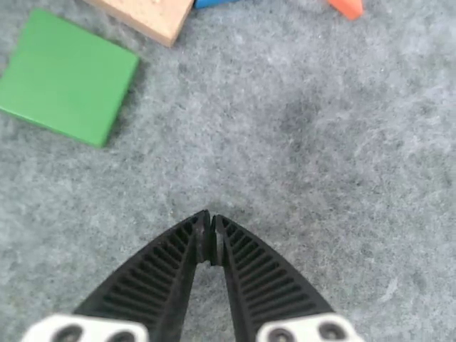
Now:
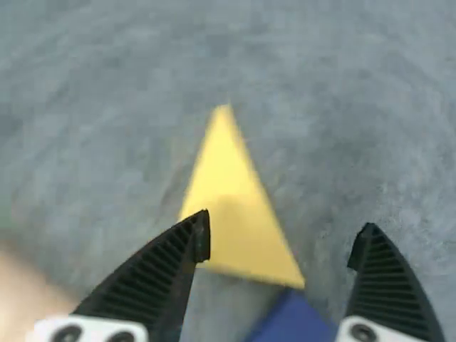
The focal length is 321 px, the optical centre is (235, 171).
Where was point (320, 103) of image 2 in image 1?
out of view
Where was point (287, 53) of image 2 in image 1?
out of view
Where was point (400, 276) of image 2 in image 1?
on the gripper
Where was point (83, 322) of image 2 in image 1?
on the gripper
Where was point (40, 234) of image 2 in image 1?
out of view
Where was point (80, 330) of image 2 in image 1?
on the gripper
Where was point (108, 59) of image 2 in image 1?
out of view
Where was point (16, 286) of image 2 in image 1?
out of view
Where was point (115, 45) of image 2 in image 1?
out of view
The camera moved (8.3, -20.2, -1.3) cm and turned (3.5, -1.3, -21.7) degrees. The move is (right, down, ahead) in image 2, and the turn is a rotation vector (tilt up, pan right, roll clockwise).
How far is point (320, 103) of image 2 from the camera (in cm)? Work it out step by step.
In image 1: out of view, so can't triangulate
Depth ≈ 16.4 cm
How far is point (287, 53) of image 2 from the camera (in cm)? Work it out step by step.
In image 1: out of view, so can't triangulate
Depth ≈ 15.7 cm
